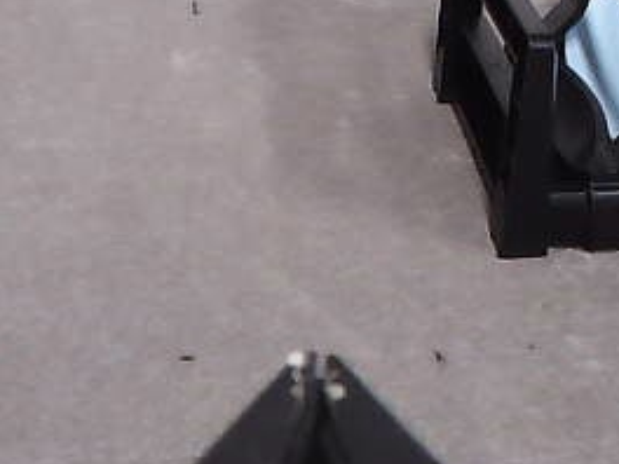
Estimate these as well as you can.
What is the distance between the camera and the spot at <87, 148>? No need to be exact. ~39 cm
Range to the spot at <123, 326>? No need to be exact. ~31 cm
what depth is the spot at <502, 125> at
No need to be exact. ~34 cm
